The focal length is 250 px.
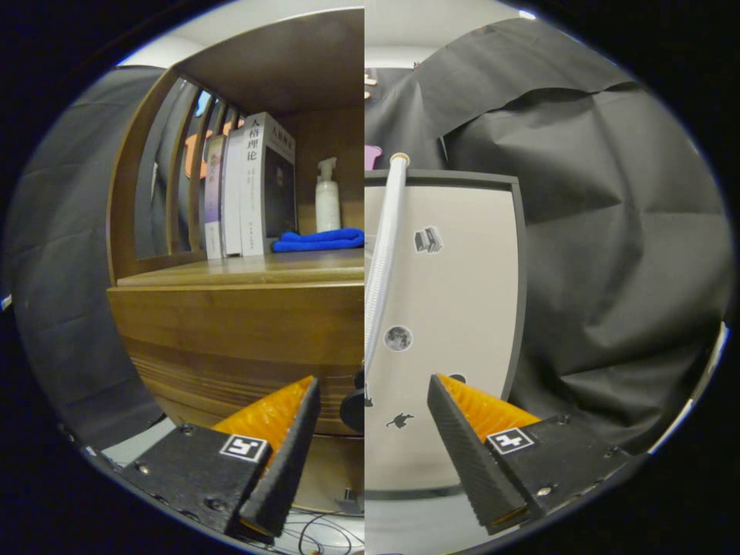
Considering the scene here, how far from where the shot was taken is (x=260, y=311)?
140mm

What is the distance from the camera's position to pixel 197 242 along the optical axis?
31.2 cm

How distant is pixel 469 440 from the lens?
0.221 feet

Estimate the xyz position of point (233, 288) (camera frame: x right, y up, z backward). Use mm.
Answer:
(-85, -8, -138)

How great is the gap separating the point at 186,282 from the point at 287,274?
8.5 cm

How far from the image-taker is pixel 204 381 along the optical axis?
0.156m

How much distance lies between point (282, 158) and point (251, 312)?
37.8 cm

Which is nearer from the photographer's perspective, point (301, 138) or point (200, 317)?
point (200, 317)

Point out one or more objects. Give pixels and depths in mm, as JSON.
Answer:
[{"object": "wooden cabinet", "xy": [240, 339], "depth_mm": 145}]

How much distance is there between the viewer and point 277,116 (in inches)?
16.72

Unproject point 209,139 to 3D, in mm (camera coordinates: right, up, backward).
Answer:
(-285, 283, -298)

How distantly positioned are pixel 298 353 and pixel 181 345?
0.359 feet

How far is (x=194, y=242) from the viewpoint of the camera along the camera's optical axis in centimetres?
30.6

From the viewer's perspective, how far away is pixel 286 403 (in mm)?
101

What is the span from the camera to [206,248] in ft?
1.083

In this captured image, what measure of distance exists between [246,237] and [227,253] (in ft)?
0.152

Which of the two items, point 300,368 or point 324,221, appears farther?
point 324,221

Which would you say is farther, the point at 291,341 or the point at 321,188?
the point at 321,188
